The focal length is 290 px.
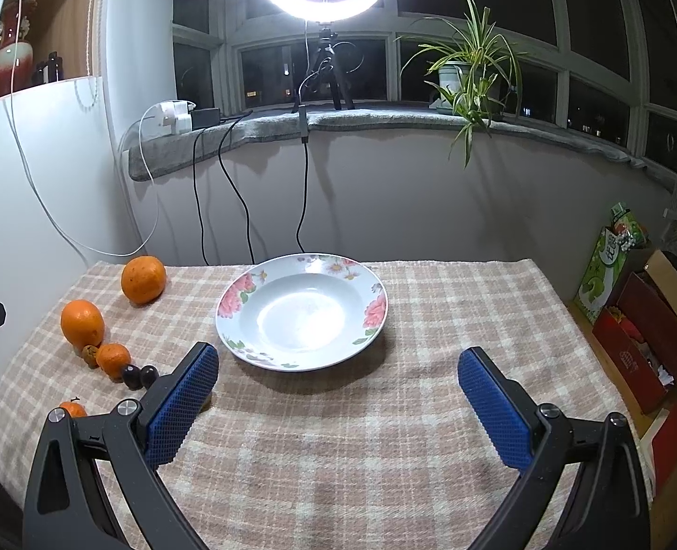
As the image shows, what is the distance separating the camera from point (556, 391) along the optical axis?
0.201m

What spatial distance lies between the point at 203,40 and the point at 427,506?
51.91 inches

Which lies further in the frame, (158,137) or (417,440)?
(158,137)

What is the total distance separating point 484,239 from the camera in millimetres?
560

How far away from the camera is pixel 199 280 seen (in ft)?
1.257

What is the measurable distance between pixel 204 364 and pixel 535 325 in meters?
0.332

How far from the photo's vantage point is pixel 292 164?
1.627 feet

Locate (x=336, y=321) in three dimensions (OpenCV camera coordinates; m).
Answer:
(-0.002, 0.049, 0.300)

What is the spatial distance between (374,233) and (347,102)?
10.50 inches

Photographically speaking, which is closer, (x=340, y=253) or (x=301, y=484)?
(x=301, y=484)

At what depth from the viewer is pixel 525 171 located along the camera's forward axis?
1.526 ft

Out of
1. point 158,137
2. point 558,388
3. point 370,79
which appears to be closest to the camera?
point 558,388

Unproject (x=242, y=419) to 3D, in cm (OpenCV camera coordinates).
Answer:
(-8.0, 12.2, 21.1)

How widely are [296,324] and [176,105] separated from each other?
1.653ft

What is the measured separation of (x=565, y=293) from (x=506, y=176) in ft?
1.383

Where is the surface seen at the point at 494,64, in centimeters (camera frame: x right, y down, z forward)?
(28.0, -37.1, 35.8)

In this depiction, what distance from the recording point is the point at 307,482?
0.167 meters

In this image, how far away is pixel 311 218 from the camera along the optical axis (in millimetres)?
558

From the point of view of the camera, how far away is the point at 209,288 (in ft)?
1.204

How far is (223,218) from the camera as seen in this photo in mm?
565

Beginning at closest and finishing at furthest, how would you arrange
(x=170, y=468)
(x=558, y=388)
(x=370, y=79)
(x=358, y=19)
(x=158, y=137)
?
(x=170, y=468), (x=558, y=388), (x=158, y=137), (x=358, y=19), (x=370, y=79)

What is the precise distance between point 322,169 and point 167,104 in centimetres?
35.0
